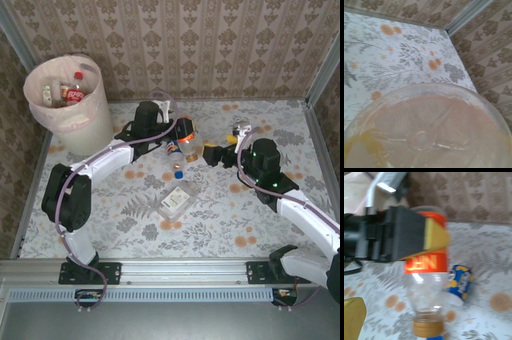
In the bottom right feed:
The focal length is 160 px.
<question>Could you work out how far sideways the hand needs to shift to line up with the orange-labelled bottle near (425, 276) in cm?</question>
<answer>left: 1.8 centimeters</answer>
<question>distance from camera to the blue-labelled bottle near (460, 279)?
A) 7.9 centimeters
B) 34.7 centimeters
C) 72.8 centimeters
D) 16.5 centimeters</question>
<answer>B) 34.7 centimeters</answer>
<question>How far must the arm move sideways so the gripper is aligned with the blue-labelled bottle near (460, 279)?
A) left: 4.5 centimeters
B) right: 4.5 centimeters</question>
<answer>B) right: 4.5 centimeters</answer>
